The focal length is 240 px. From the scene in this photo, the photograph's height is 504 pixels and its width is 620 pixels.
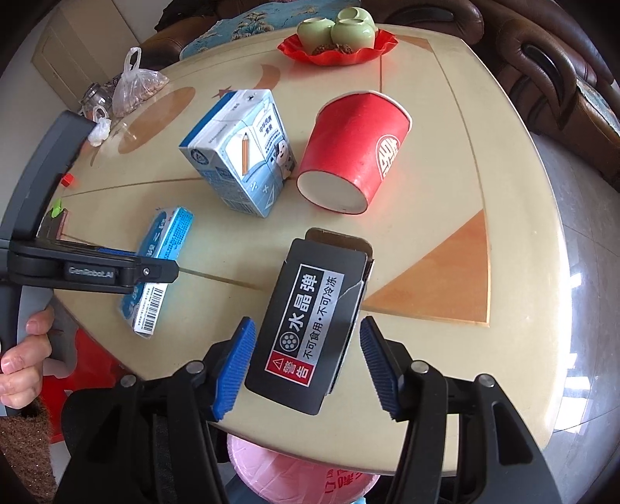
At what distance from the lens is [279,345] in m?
0.129

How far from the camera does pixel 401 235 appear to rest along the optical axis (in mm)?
167

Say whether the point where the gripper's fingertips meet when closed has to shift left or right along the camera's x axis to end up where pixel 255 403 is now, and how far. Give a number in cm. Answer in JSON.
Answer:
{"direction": "left", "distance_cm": 3.8}

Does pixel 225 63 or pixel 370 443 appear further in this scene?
pixel 225 63

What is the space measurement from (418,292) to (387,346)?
0.256 ft

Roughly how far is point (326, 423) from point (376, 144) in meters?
0.189

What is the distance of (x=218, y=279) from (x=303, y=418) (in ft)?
0.412

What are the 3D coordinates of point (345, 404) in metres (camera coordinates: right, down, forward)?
(0.025, 0.095, 0.137)

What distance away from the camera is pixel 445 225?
0.532 feet

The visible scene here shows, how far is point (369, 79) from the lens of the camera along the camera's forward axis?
9.55 inches

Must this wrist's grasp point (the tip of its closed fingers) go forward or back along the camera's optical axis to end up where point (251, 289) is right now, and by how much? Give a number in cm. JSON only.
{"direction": "forward", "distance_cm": 4.7}

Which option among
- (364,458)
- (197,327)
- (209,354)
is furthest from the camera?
(197,327)

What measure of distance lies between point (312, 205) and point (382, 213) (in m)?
0.056

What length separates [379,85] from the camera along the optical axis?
0.770 feet

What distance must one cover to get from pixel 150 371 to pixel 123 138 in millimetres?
488

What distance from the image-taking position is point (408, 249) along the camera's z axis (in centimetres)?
16.3

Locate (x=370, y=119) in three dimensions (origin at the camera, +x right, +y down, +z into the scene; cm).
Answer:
(4.3, -9.7, 13.8)

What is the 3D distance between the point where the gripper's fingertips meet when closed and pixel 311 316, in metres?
0.006

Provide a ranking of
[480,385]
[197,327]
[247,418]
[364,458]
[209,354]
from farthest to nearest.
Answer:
[197,327]
[247,418]
[364,458]
[209,354]
[480,385]

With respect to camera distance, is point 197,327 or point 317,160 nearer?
point 317,160

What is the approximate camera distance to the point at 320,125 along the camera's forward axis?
0.507 feet

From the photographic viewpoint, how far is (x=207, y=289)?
0.184m

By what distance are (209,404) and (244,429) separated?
0.114m

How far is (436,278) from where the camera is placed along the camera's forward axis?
0.152 metres

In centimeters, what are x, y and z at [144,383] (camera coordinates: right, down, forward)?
(-6.1, 4.6, 6.6)

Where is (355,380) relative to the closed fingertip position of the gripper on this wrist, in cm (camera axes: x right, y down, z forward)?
(3.1, 4.2, 1.2)

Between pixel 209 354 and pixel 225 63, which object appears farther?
pixel 225 63
